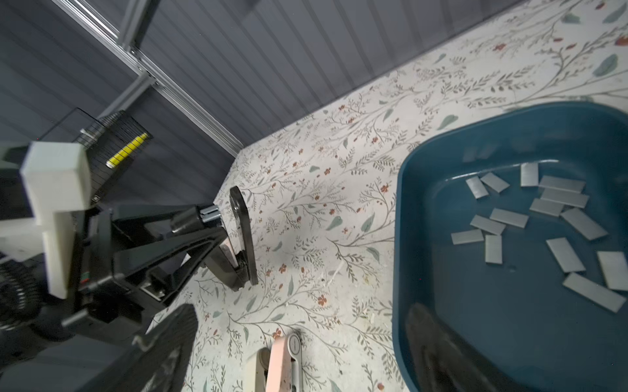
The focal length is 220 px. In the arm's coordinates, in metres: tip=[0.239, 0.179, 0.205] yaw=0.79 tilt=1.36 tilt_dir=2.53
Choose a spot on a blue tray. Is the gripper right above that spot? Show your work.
Blue tray: at (554, 340)
Spot straight below the gripper: (406, 370)
Error right in the image ≈ 0.096 m
Error up in the image ≈ 0.014 m
Image right, in the arm's axes = (cos(yaw), sin(yaw)) = (cos(0.79), sin(0.79)) = (0.704, 0.710)
Image up, in the arm's axes = (-sin(yaw), cos(yaw)) = (-0.710, 0.704)
Move = error right · image right + error up · image up = 0.096 · (0.704, 0.710) + 0.014 · (-0.710, 0.704) = (0.058, 0.078) m
New position = tip + move = (0.239, 0.179) + (0.058, 0.078) = (0.297, 0.257) m
Distance to move = √(0.058² + 0.078²) = 0.097 m
Lined up (within 0.02 m)? 0.097 ≥ 0.02, so no
